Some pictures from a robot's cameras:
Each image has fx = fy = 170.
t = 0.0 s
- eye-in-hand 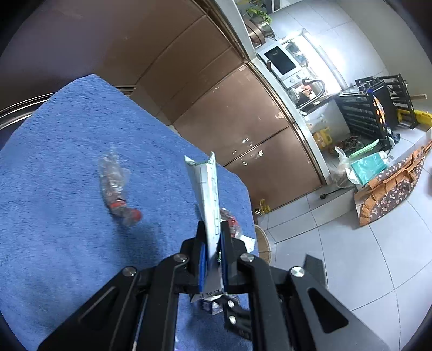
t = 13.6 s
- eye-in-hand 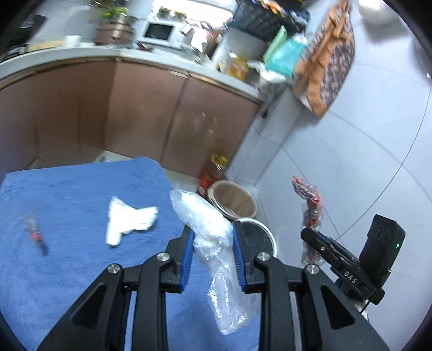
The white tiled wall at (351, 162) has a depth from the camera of 407 millimetres.
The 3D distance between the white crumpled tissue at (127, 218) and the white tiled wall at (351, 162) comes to 666 millimetres.
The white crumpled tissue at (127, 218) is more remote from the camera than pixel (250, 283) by 255 millimetres.
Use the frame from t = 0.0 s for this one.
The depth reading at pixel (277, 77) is 1144 millimetres.
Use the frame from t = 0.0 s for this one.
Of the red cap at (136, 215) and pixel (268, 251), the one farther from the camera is pixel (268, 251).
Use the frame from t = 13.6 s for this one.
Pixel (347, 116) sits 432 millimetres from the camera.
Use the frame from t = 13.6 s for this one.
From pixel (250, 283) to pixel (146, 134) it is 1062 millimetres.
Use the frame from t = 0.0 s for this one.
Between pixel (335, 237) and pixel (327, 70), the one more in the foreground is pixel (335, 237).
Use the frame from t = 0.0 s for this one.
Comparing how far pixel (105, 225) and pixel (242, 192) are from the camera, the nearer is pixel (105, 225).
